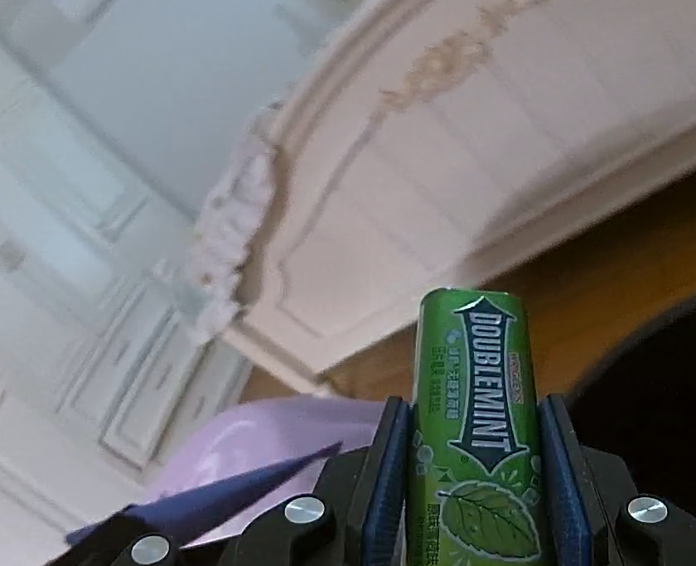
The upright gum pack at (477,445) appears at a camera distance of 10.6 cm.
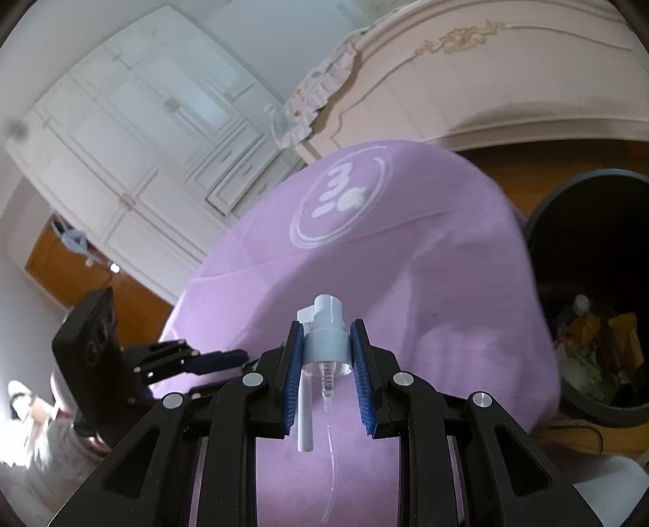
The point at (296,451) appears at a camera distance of 12.7 cm.
